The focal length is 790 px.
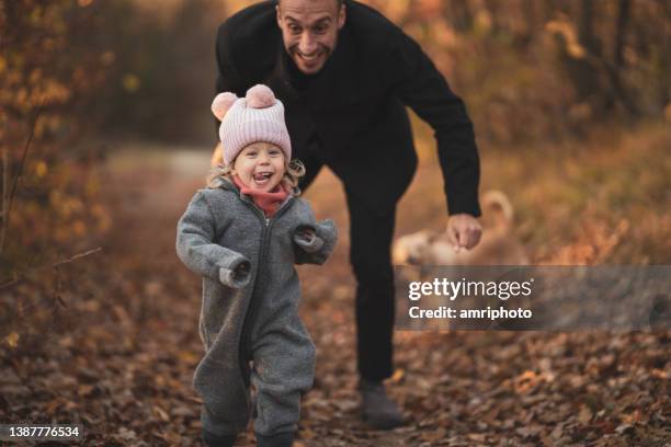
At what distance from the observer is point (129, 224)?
999 cm

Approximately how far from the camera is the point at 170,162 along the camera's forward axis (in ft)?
55.7

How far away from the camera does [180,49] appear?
20.5m

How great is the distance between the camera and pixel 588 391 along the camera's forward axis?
4.02m

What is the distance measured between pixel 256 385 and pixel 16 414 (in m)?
1.25

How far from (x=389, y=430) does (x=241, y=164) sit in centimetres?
183

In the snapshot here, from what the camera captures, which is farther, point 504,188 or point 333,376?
point 504,188

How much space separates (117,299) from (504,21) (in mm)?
5367

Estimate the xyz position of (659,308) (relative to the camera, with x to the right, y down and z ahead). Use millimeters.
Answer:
(1947, 511, 4746)

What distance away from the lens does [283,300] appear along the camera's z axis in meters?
2.92

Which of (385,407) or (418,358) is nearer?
(385,407)

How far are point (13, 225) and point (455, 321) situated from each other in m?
3.21

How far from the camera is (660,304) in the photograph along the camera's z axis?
15.7 ft

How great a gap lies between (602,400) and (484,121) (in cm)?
566

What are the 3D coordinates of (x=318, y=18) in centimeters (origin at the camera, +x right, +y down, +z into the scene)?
(-7, -82, 315)

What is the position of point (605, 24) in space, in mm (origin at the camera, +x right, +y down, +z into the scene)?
(2534, -1866, 7406)

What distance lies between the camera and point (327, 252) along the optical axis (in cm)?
296

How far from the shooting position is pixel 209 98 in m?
20.8

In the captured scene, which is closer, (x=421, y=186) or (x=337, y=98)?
(x=337, y=98)

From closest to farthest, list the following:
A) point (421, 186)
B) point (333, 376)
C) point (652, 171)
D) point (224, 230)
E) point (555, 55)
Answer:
point (224, 230) < point (333, 376) < point (652, 171) < point (555, 55) < point (421, 186)

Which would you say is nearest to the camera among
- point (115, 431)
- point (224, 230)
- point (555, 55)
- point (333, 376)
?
point (224, 230)

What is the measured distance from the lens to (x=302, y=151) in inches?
144

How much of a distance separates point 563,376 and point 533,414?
1.71ft
